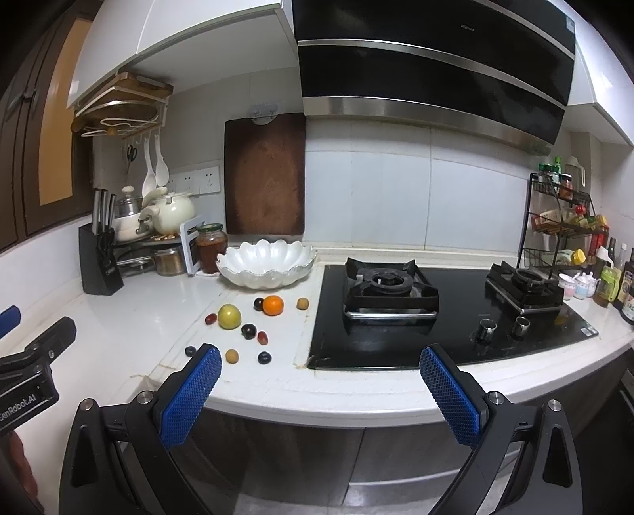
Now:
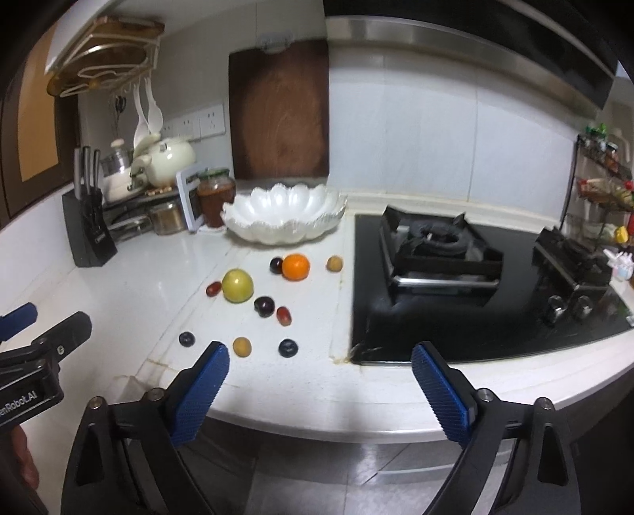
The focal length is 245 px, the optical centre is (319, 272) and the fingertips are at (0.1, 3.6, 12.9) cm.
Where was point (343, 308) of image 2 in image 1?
[307, 333]
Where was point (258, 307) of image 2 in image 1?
[244, 332]
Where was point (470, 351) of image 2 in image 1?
[403, 362]
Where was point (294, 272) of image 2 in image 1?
[271, 309]
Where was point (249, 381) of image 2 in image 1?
[235, 377]
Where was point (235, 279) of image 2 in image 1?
[228, 311]
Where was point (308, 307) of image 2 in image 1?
[281, 333]
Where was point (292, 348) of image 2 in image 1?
[267, 357]
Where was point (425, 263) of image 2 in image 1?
[371, 301]
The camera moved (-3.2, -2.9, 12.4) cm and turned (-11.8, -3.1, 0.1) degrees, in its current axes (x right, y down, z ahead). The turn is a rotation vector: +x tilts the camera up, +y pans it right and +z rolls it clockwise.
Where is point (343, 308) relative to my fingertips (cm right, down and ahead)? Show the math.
Same point in image 1: (307, 333)
Lens distortion: too large to triangulate
Estimated depth ≈ 33.3 cm
Right of the camera = (x - centre x) · depth / focal length = (343 - 319) · 33.3 / 245 = 3.3 cm
Down from the camera = (y - centre y) · depth / focal length = (308 - 272) · 33.3 / 245 = 4.9 cm
From the fingertips = (right, down, depth) - fingertips = (3.3, 4.9, 33.3) - (0.1, 3.6, 12.9) = (3.2, 1.3, 20.4) cm
Between the fingers? no
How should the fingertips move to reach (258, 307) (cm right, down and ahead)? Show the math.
Same point in image 1: (244, 332)
Lens distortion: too large to triangulate
Estimated depth ≈ 31.5 cm
Right of the camera ≈ -8.1 cm
Down from the camera ≈ 4.6 cm
From the fingertips = (right, down, depth) - fingertips = (-8.1, 4.6, 31.5) - (0.1, 3.6, 12.9) = (-8.2, 1.0, 18.6) cm
Between the fingers? no
